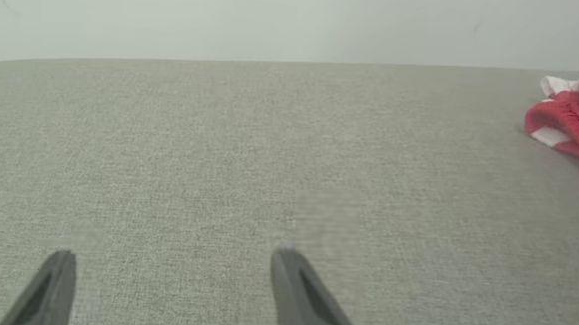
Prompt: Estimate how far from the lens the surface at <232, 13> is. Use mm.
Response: 643 mm.

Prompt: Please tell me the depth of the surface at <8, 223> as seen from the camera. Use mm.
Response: 237 mm.

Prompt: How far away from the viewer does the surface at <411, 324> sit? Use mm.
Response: 215 mm.

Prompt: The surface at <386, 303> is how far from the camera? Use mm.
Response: 222 mm.

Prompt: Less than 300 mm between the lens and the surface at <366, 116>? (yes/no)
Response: No.

